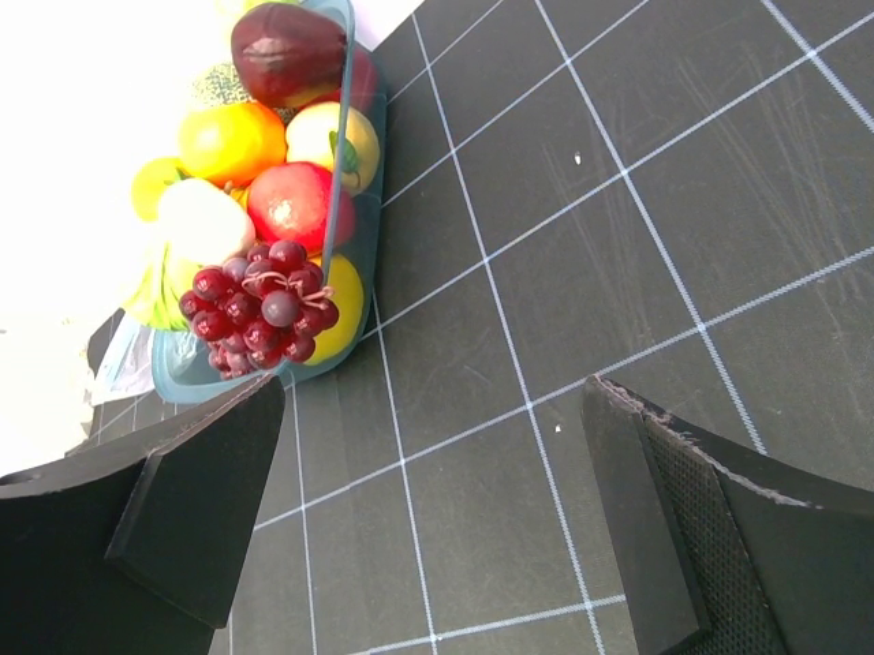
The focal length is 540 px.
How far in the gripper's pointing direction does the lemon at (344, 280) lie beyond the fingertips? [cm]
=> around 18.9 cm
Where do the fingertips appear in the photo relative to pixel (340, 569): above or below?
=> above
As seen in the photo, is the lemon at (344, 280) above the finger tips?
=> yes
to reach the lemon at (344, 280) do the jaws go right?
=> no
